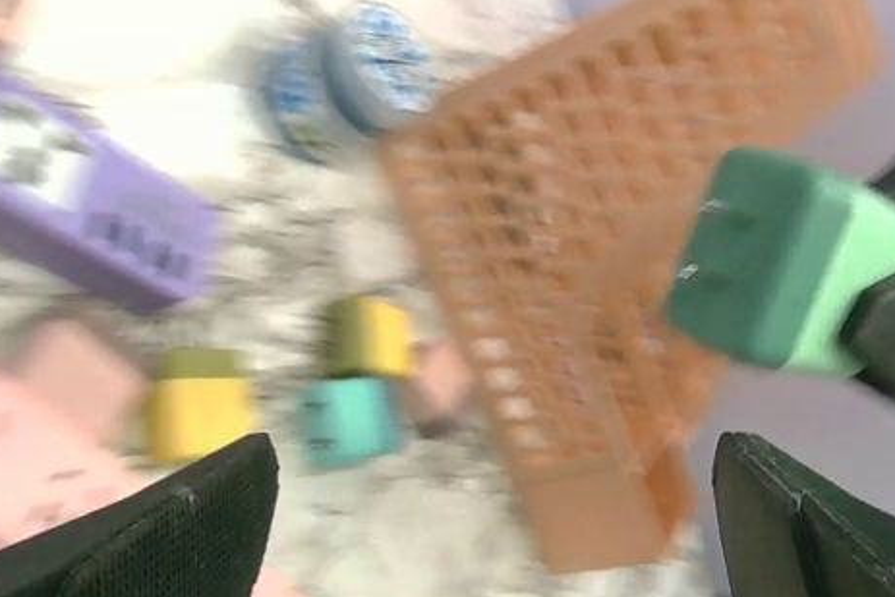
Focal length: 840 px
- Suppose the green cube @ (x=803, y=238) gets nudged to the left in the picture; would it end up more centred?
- yes
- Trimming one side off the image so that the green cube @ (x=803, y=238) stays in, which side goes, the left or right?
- left
